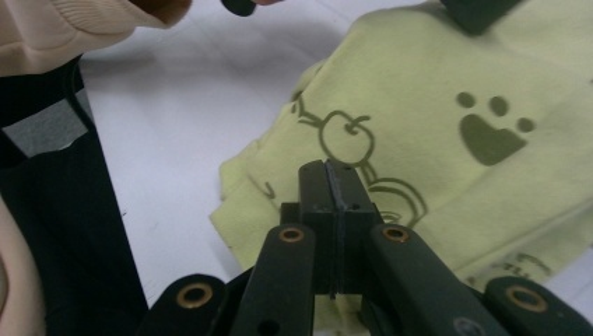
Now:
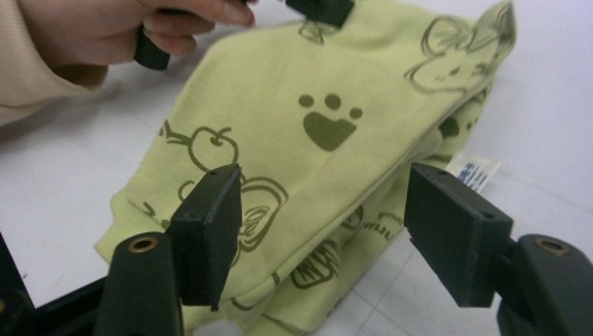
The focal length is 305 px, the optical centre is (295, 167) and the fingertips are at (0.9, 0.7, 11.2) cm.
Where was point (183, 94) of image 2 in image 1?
[323, 70]
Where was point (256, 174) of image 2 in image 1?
[392, 174]
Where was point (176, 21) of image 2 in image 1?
out of view
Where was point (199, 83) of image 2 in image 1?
[341, 60]
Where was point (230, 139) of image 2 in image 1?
[367, 129]
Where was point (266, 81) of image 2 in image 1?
[420, 72]
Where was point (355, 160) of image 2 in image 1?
[533, 180]
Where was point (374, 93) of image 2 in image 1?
[556, 103]
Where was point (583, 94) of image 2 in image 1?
out of view
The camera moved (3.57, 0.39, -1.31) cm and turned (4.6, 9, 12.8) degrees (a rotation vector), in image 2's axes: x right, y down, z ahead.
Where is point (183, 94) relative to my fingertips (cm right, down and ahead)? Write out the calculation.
Same point in image 1: (323, 70)
Lens distortion: small
Corrected for the turn = (323, 70) rotated by (-4.6, -9, -12.8) degrees = (256, 98)
Disparity in x = 256 - 183 = 73 px
Pixels from centre = 256 - 295 = -39 px
Depth = (focal length × move right - pixels from centre × move ahead) / disparity = (305 × 3.57 - (-39) × (-1.31)) / 73 = (1088.85 - 51.09) / 73 = 1037.76 / 73 = 14.2 cm
Right of the camera = (x - centre x) × depth / focal length = (183 - 295) × 14.2 / 305 = -5.2 cm
Down from the camera = (y - centre y) × depth / focal length = (94 - 167) × 14.2 / 305 = -3.4 cm
Offset = (right, down, depth) - fingertips = (-5.2, -3.4, 14.2) - (0.9, 0.7, 11.2) = (-6.1, -4.1, 3.0) cm
If I closed now, would that point be between the fingertips? no
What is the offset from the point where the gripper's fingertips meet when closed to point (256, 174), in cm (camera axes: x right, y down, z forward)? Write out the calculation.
Same point in image 1: (392, 174)
Lens distortion: small
Corrected for the turn = (392, 174) rotated by (-4.6, -9, -12.8) degrees = (344, 182)
Disparity in x = 344 - 256 = 88 px
Pixels from centre = 344 - 295 = 49 px
Depth = (focal length × move right - pixels from centre × move ahead) / disparity = (305 × 3.57 - 49 × (-1.31)) / 88 = (1088.85 - (-64.19)) / 88 = 1153.04 / 88 = 13.1 cm
Right of the camera = (x - centre x) × depth / focal length = (256 - 295) × 13.1 / 305 = -1.7 cm
Down from the camera = (y - centre y) × depth / focal length = (174 - 167) × 13.1 / 305 = 0.3 cm
Offset = (right, down, depth) - fingertips = (-1.7, 0.3, 13.1) - (0.9, 0.7, 11.2) = (-2.6, -0.4, 1.9) cm
If I closed now, would that point be between the fingertips? no
